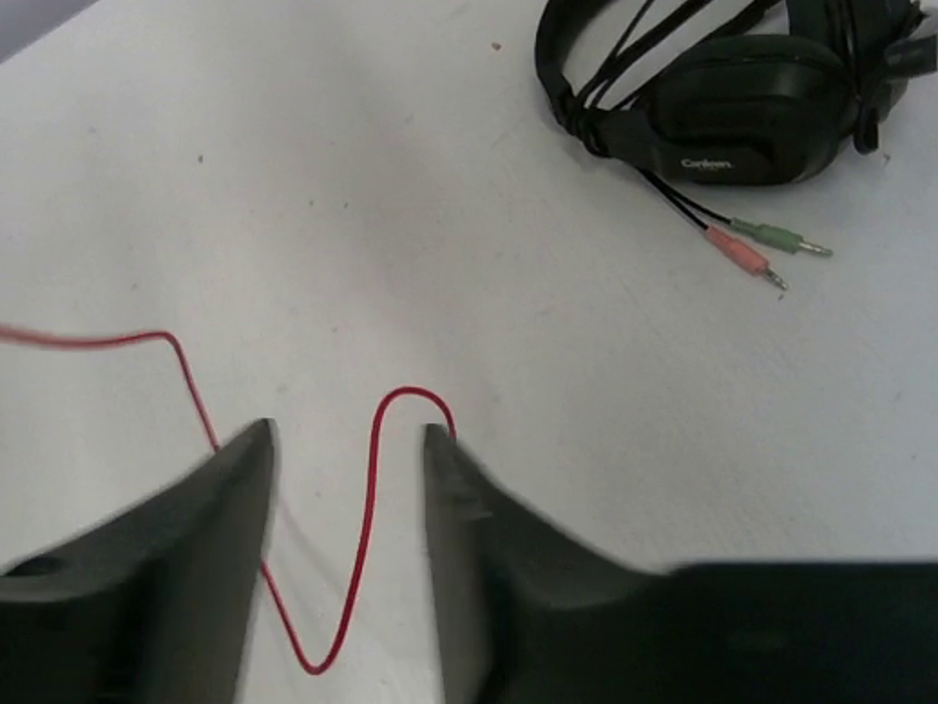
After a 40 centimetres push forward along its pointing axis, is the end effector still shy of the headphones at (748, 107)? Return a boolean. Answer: False
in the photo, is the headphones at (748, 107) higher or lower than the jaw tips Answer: Higher
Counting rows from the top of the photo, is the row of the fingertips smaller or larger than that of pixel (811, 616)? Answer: Smaller
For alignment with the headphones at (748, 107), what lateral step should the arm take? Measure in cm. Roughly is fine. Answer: 17 to the right
